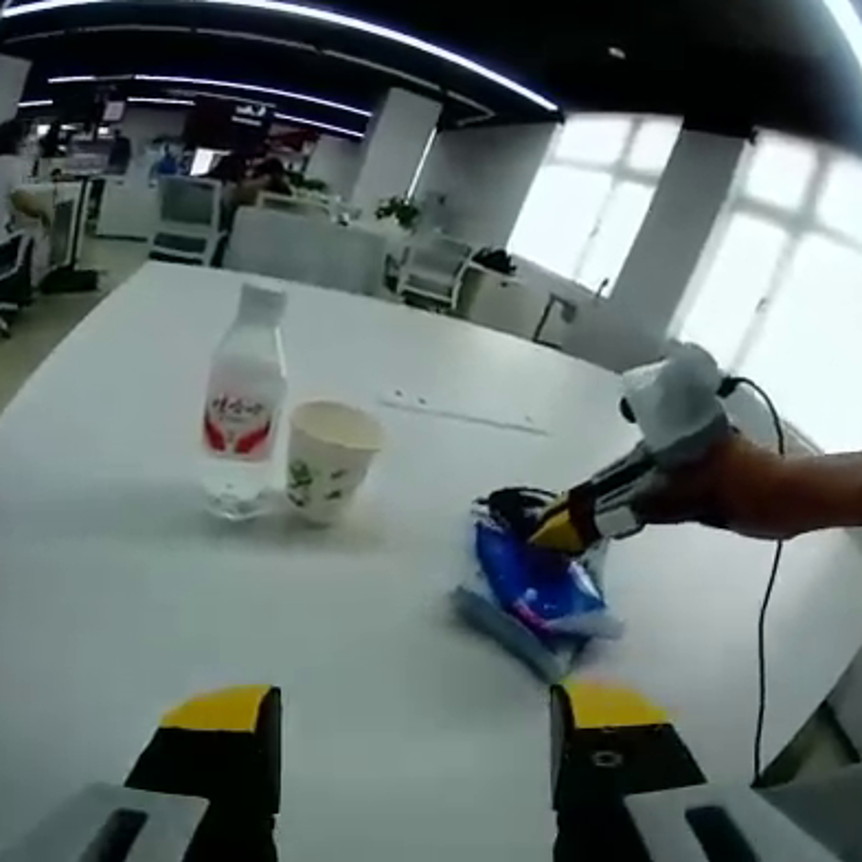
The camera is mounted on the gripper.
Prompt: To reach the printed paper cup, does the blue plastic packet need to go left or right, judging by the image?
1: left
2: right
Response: 1

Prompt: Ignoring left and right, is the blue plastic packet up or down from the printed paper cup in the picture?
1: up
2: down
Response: 2

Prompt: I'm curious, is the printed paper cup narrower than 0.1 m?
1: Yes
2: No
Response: 1

